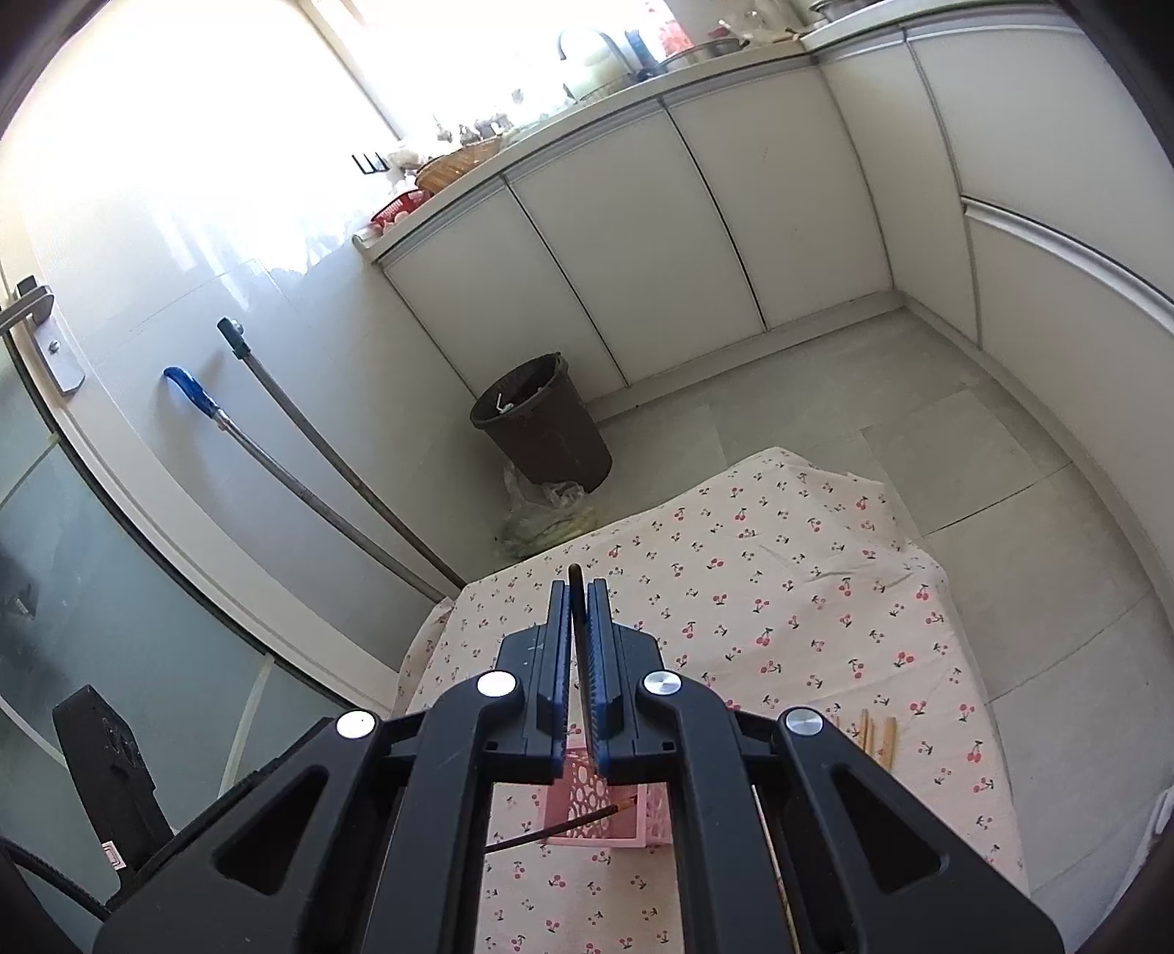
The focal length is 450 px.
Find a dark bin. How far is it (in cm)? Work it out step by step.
Pixel: (548, 432)
Endpoints: (504, 452), (587, 413)
Span in pixels = sqrt((587 - 504)^2 + (452 - 413)^2) = 92 px
Actual span: about 20.8 cm
Distance from the camera = focal length * actual span / span in pixels = 450 * 20.8 / 92 = 101.7 cm
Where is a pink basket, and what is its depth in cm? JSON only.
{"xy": [580, 793], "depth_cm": 27.2}
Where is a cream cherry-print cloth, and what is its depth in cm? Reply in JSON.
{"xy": [776, 584], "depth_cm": 37.9}
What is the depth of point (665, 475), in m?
1.009
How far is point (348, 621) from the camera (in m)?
0.639
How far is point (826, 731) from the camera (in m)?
0.062
